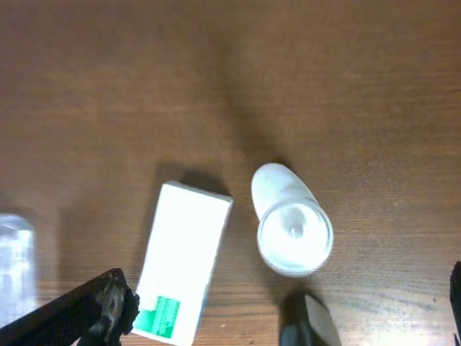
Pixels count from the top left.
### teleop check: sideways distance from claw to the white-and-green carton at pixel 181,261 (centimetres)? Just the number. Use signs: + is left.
7.4

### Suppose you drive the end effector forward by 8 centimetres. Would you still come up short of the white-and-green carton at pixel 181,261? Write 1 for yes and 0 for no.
1

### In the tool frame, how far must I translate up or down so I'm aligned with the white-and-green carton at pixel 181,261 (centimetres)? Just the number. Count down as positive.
9.2

